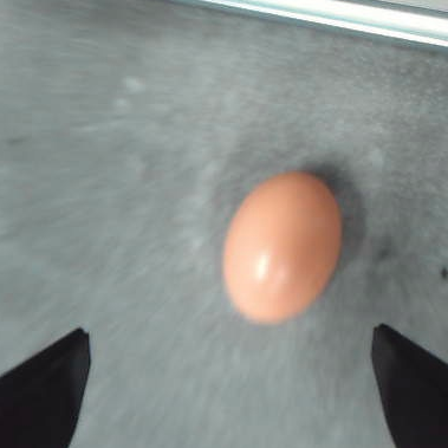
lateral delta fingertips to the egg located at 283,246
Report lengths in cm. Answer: 1.8 centimetres to the right
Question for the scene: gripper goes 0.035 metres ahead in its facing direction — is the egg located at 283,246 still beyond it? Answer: yes
